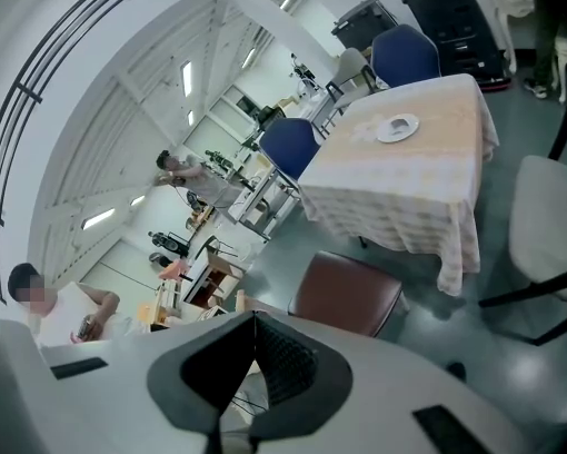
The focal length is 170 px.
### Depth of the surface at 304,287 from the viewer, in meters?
Around 0.712 m.

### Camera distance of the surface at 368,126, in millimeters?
Around 599 mm.

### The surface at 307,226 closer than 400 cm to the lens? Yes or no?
Yes.

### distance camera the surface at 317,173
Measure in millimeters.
Around 680 mm.

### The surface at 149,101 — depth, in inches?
Around 72.4 in.

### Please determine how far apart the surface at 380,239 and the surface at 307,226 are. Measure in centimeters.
Around 93.2 cm.

